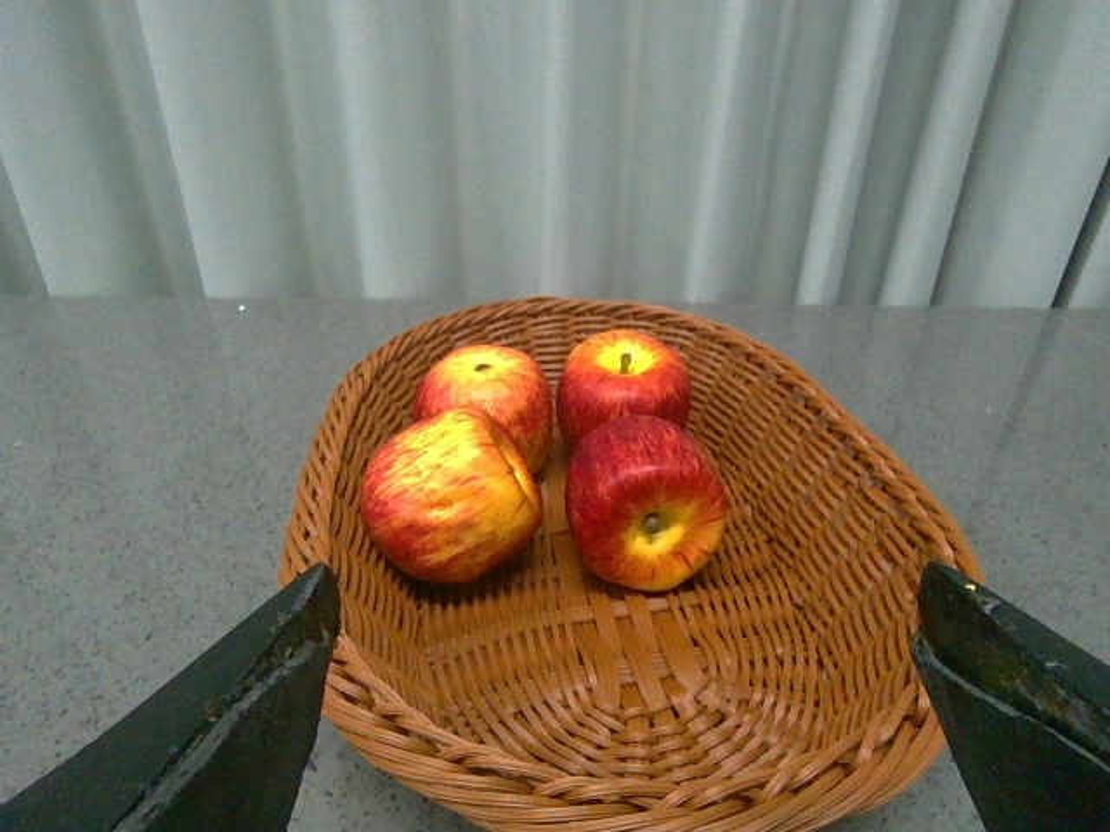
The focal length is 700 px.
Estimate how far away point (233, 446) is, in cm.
40.5
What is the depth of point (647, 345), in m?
0.343
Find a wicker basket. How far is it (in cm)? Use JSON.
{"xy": [750, 697], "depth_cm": 24.6}
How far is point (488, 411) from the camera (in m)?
0.310
